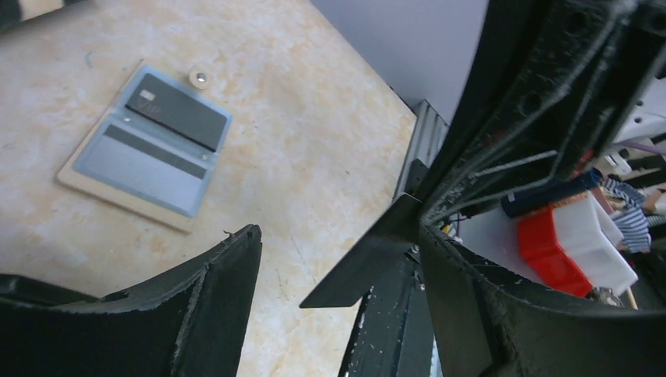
<question>Could you work out the 3D offset from the gripper's fingertips to the small round disc? Three numbers please, in cm, along the camera axes: x right, y down, z forward.</question>
<answer>(-14.6, -13.9, 21.2)</answer>
